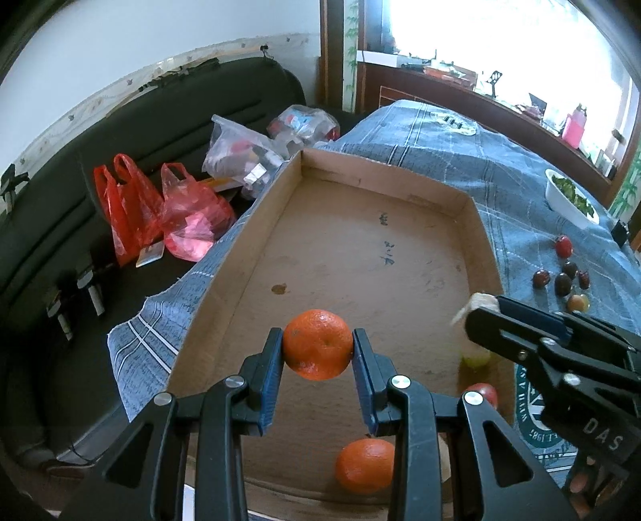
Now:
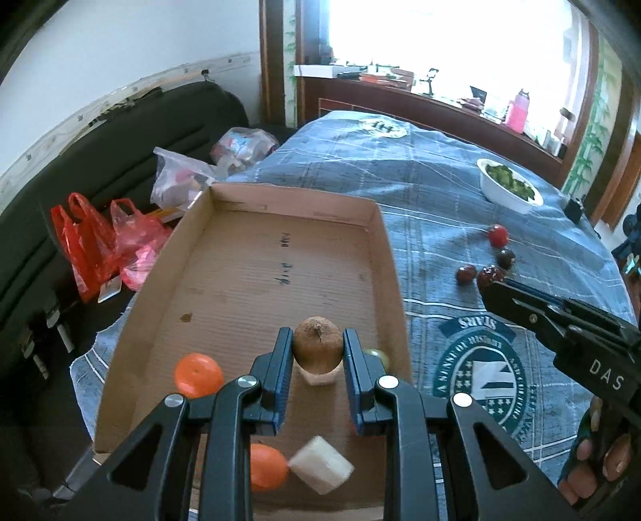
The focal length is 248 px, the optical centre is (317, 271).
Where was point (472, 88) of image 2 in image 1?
[530, 96]
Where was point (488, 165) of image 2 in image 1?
[553, 176]
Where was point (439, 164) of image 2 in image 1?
[510, 168]
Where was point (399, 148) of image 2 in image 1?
[471, 146]
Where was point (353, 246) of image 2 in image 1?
[447, 235]
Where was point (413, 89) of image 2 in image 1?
[476, 89]
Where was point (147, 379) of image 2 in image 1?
[222, 359]
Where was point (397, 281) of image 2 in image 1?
[498, 276]
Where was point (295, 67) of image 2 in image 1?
[358, 52]
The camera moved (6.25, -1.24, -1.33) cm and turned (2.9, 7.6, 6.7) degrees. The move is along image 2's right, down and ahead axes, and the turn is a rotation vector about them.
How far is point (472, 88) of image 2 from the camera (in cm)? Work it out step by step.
Same point in image 1: (530, 96)
Lens distortion: too large to triangulate
Depth by eye ≈ 68.9 cm
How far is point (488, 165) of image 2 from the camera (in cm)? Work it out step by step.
Same point in image 1: (553, 176)
Lens distortion: too large to triangulate
Depth by eye ≈ 36.1 cm
